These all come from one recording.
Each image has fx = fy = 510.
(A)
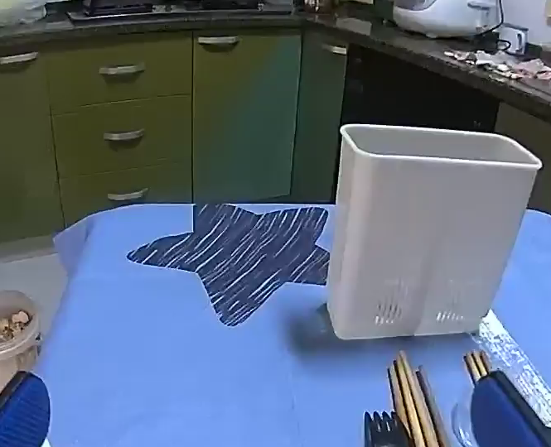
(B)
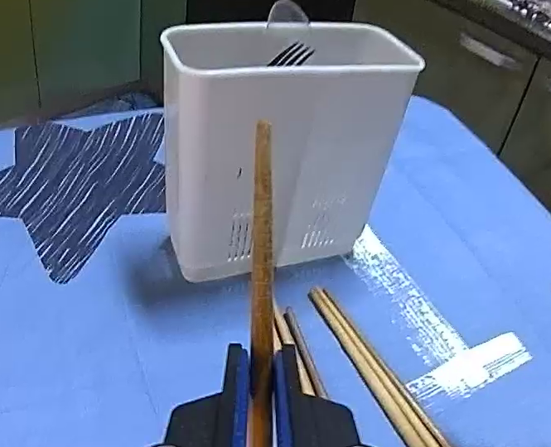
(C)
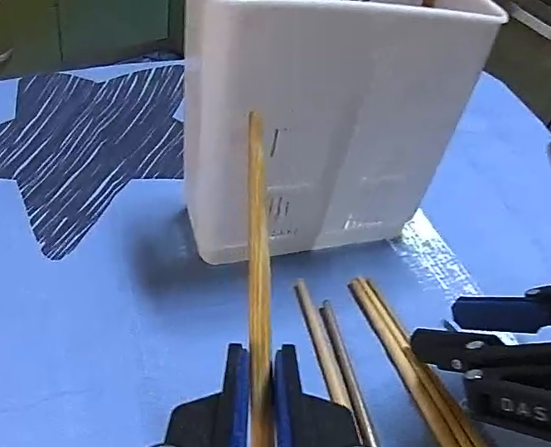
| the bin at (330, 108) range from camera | 0.219 meters |
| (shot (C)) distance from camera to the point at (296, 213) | 0.270 meters |
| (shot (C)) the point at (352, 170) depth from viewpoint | 0.256 meters |
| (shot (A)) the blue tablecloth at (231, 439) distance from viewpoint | 0.306 meters |
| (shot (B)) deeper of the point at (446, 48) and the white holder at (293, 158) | the point at (446, 48) |
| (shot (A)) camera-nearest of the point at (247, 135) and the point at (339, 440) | the point at (339, 440) |
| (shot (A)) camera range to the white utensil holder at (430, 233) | 0.349 meters |
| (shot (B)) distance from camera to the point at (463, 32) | 0.821 meters |
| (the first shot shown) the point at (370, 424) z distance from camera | 0.314 meters |
